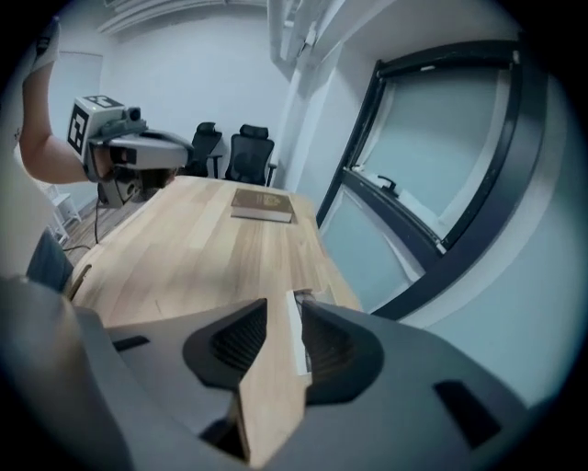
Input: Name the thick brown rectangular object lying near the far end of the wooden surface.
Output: A hardcover book
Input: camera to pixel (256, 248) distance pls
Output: 39.1 cm
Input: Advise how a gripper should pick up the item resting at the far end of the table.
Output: Grip it firmly across its narrower side, keeping it closed and level.
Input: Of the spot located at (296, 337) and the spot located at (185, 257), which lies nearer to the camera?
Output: the spot located at (296, 337)
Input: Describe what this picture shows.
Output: A gripper's black-tipped jaws point along a wooden table with a thick book on it, while a person at the left holds up another device with black-and-white markers, and office chairs stand by the far wall.
